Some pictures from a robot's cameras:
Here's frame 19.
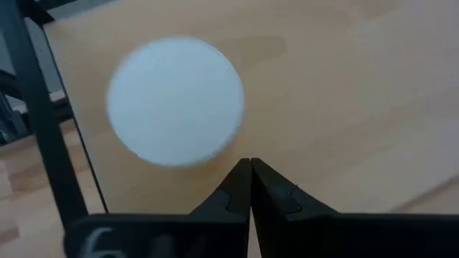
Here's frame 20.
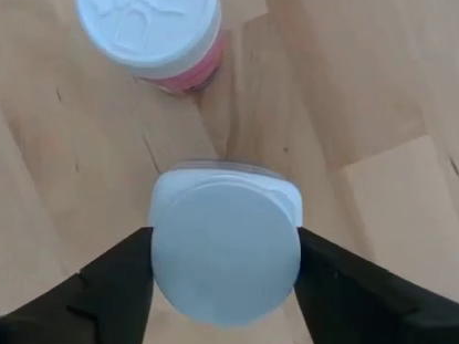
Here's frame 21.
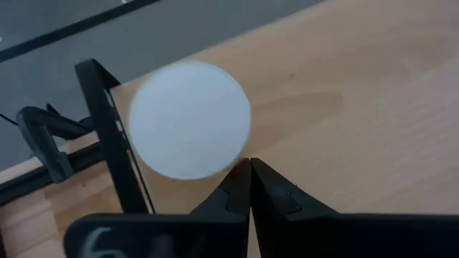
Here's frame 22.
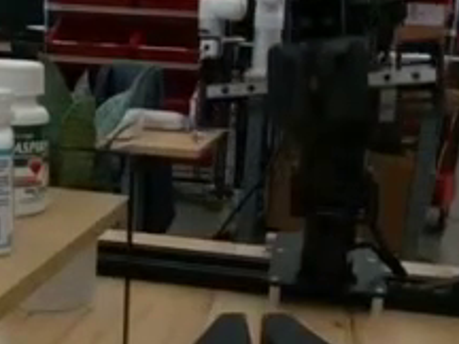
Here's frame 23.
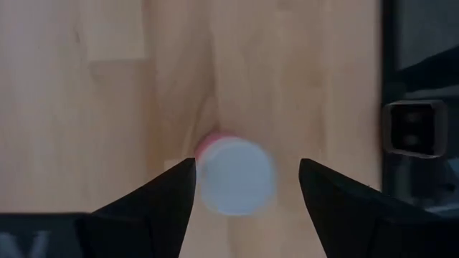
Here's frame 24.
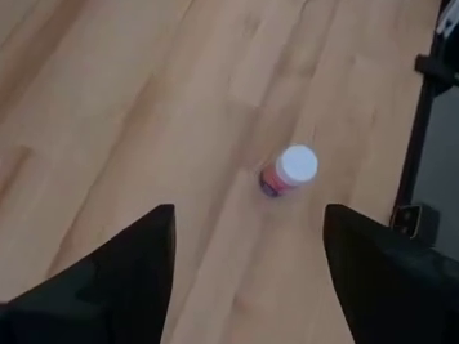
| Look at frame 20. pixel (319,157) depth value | 174 mm |
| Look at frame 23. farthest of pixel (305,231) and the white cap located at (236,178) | pixel (305,231) |
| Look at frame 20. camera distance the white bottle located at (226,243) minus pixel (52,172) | -84 mm |
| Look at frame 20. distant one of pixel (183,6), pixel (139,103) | pixel (139,103) |
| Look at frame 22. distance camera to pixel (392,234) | 2760 mm |
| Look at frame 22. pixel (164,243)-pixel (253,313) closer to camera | pixel (253,313) |
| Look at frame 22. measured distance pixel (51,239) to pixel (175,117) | 2261 mm |
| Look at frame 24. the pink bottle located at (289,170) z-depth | 418 mm |
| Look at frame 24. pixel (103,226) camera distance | 435 mm |
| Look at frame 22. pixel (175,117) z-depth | 2629 mm |
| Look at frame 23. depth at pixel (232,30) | 185 mm |
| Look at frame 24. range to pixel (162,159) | 470 mm |
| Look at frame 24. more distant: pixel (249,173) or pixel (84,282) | pixel (249,173) |
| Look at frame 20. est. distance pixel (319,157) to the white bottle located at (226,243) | 97 mm |
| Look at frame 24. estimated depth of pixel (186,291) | 438 mm |
